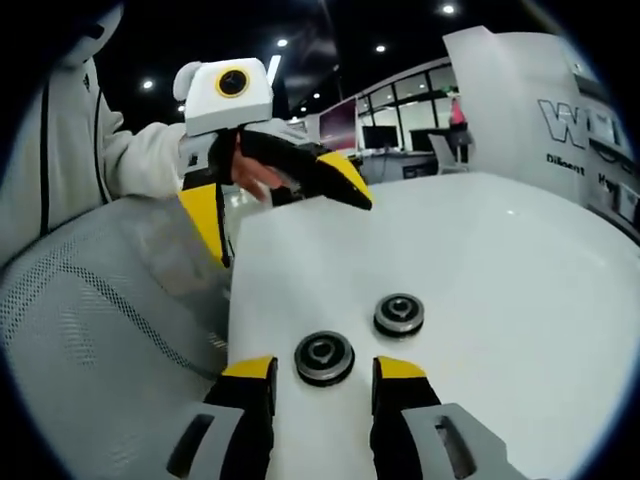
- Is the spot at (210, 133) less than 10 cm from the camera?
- No.
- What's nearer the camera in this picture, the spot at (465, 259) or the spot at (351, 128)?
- The spot at (465, 259).
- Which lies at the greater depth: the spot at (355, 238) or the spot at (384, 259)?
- The spot at (355, 238).
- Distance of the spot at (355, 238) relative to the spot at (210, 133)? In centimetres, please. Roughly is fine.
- 26 cm.
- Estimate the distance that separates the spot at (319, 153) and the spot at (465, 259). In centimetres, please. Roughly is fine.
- 23 cm.
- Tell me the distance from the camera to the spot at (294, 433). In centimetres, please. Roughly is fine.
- 10 cm.
